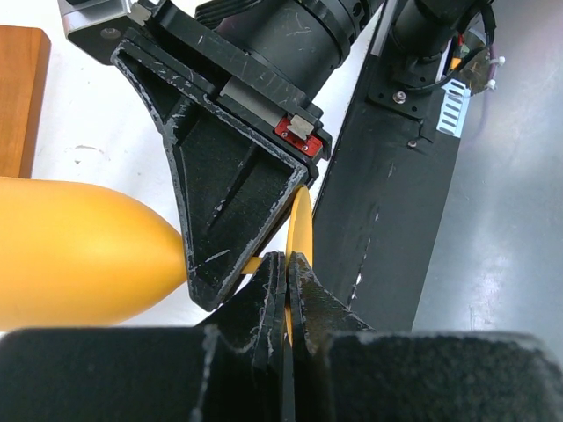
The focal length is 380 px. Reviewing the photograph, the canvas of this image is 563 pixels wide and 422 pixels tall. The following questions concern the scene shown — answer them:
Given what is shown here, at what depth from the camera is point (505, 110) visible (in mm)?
441

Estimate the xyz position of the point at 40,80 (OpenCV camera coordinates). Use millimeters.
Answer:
(-237, -128, 379)

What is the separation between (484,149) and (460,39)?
0.418ft

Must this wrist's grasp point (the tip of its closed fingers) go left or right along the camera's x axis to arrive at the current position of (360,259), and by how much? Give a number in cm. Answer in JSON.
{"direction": "right", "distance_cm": 7.6}

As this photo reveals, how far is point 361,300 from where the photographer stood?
0.374 metres

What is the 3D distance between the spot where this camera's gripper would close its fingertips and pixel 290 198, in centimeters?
3.2

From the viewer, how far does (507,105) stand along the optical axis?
44.2 cm

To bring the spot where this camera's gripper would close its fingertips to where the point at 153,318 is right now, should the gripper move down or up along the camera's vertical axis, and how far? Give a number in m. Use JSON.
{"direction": "down", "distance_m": 0.079}

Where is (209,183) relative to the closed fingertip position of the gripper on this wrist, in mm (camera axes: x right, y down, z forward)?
(-36, -33, 27)

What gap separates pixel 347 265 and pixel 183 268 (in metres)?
0.227

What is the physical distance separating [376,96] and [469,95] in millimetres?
117

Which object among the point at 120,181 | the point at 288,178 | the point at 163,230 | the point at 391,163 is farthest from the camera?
the point at 391,163

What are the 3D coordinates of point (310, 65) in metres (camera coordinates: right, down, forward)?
(0.013, -0.066, 0.173)

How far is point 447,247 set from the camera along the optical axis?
1.299 ft

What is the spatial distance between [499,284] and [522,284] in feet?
0.091

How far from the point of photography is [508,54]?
458 mm

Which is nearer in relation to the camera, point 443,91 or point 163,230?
point 163,230

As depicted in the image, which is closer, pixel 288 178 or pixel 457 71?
pixel 288 178

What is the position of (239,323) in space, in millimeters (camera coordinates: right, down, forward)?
(-9, 23, 80)

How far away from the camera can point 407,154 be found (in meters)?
0.413

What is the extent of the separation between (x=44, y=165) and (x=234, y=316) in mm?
367

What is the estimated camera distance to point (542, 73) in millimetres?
458

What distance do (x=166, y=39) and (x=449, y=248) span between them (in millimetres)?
342

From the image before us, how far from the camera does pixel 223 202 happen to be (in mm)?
173

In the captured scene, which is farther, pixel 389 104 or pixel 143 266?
pixel 389 104

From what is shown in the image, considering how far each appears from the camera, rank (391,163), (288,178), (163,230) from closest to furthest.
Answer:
(288,178), (163,230), (391,163)

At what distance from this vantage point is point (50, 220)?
0.170m
